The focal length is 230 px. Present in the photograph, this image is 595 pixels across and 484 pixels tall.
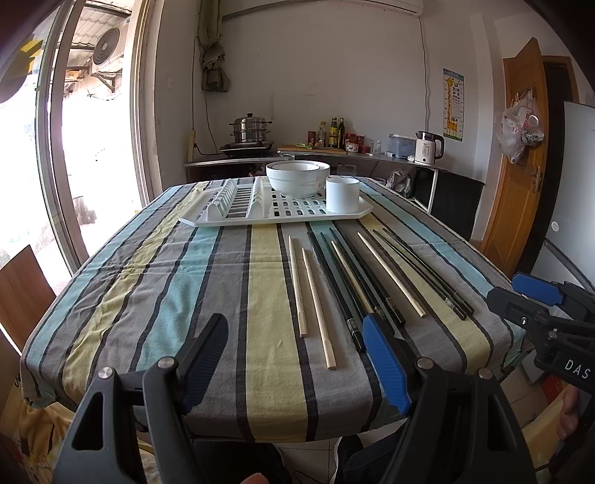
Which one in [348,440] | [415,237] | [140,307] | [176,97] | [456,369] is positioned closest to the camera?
[456,369]

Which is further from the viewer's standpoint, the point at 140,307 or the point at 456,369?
the point at 140,307

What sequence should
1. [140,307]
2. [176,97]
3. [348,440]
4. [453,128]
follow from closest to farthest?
[140,307] < [348,440] < [176,97] < [453,128]

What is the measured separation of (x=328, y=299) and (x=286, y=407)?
4.92 inches

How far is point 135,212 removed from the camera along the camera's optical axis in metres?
1.179

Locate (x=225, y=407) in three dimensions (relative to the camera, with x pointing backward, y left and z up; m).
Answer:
(-0.133, 0.049, -0.108)

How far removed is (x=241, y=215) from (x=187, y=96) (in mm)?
1366

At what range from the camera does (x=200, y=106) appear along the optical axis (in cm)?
132.3

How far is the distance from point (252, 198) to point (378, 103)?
1.613m

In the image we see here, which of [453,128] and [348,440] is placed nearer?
[348,440]

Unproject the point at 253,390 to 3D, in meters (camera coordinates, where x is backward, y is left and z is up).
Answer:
(-0.147, 0.030, -0.099)

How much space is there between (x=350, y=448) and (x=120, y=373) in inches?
26.94

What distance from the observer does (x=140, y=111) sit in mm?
867

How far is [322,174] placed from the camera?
47.8 cm

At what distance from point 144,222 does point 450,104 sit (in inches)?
89.34

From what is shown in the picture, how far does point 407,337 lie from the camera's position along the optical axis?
7.43 inches

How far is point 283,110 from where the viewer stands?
1.524 meters

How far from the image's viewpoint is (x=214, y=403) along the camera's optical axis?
135 mm

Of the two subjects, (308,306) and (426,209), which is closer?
(308,306)

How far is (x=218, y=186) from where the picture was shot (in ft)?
2.138

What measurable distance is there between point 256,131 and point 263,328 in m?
1.489

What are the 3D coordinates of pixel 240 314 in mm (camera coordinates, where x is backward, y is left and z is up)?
(-217, 53, -57)

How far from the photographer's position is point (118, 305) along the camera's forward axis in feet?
0.691
